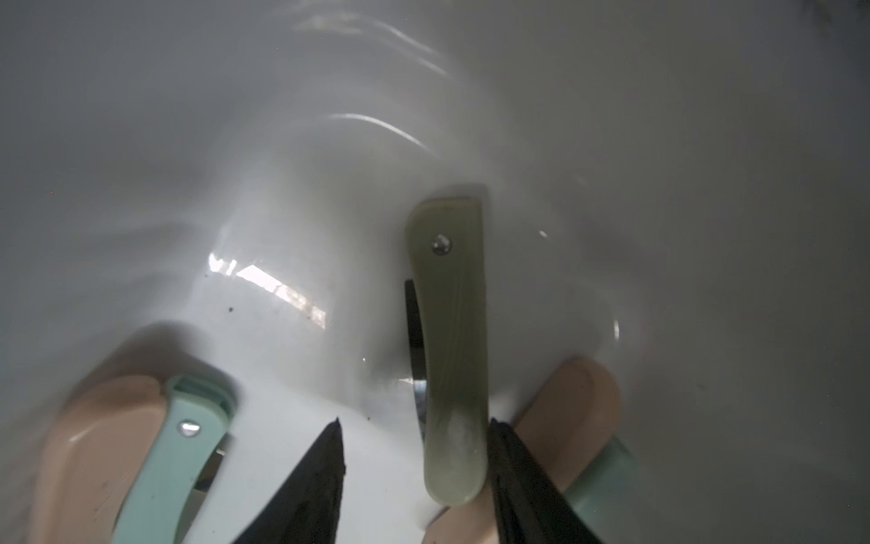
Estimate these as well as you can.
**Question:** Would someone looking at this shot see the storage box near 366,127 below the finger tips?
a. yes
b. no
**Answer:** b. no

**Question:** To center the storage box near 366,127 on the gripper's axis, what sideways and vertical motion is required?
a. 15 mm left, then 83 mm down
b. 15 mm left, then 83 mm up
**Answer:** b. 15 mm left, then 83 mm up

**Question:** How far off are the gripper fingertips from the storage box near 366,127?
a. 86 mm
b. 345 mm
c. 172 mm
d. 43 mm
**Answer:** a. 86 mm

